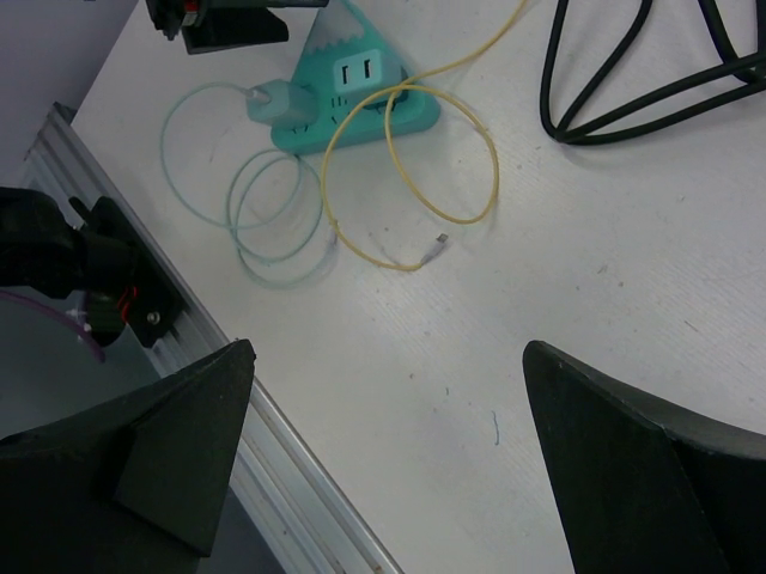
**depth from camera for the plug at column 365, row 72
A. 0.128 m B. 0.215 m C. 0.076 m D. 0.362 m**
D

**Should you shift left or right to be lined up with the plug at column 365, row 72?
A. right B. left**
B

